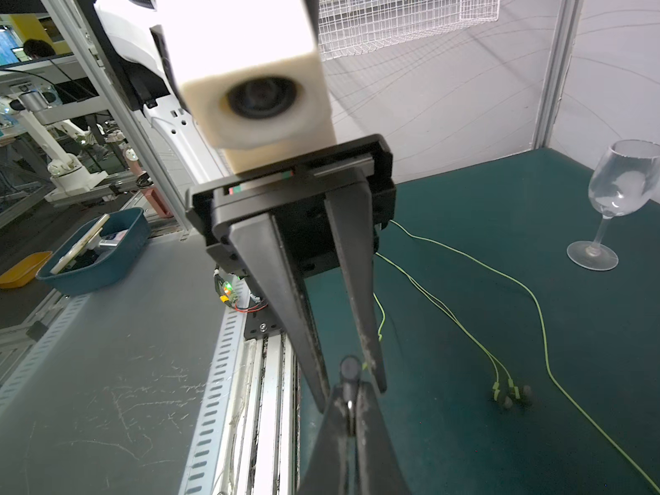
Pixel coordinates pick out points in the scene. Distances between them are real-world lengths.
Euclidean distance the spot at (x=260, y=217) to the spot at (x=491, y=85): 78.2 cm.
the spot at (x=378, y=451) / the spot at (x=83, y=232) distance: 93.6 cm.
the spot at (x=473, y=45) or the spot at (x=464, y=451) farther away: The spot at (x=473, y=45).
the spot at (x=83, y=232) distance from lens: 74.8 cm.
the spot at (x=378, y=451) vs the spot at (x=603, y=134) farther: The spot at (x=603, y=134).
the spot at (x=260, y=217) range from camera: 13.4 cm.
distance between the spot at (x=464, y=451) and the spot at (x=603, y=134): 72.1 cm.
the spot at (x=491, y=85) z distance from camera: 67.2 cm.
